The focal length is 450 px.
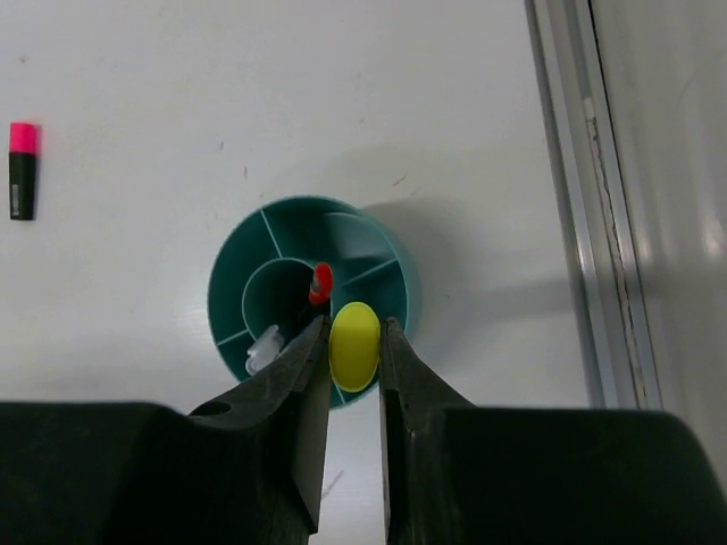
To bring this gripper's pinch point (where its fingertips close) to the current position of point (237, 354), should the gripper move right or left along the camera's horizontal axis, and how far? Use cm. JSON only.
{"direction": "left", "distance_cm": 9.4}

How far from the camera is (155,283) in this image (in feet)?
1.456

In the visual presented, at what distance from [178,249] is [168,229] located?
0.023m

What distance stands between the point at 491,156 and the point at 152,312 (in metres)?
0.354

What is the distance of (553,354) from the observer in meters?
0.351

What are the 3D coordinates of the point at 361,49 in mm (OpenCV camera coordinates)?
(-10, -195, 393)

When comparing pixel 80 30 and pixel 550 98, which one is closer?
pixel 550 98

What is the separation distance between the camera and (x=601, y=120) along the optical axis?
1.274ft

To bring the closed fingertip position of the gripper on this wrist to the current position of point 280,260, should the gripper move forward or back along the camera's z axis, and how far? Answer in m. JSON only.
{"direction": "forward", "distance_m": 0.131}

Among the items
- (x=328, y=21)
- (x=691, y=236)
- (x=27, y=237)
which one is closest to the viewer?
(x=691, y=236)

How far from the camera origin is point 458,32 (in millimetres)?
373

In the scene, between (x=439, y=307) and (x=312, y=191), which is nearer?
(x=439, y=307)

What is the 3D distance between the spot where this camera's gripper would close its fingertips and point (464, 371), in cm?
24.2

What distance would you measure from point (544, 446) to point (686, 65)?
41.3cm

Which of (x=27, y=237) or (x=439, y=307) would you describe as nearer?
(x=439, y=307)

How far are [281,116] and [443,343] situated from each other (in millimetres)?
252

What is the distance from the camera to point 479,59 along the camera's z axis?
14.48 inches

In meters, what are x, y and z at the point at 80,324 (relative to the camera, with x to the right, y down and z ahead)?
(-0.310, 0.058, 0.466)

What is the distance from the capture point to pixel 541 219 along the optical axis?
35.4 centimetres

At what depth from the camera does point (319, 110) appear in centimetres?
40.2

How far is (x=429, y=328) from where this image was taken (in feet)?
1.231

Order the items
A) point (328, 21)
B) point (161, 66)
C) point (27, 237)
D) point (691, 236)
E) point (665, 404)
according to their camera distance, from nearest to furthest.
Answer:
1. point (691, 236)
2. point (665, 404)
3. point (328, 21)
4. point (161, 66)
5. point (27, 237)

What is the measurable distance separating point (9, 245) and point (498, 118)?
53.3 centimetres

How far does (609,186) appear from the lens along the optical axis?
0.384 m

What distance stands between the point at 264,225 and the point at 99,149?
0.264m

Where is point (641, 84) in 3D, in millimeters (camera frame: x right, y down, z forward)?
(220, -152, 363)

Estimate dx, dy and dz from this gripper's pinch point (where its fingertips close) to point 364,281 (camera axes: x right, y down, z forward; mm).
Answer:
(-1, -11, 157)
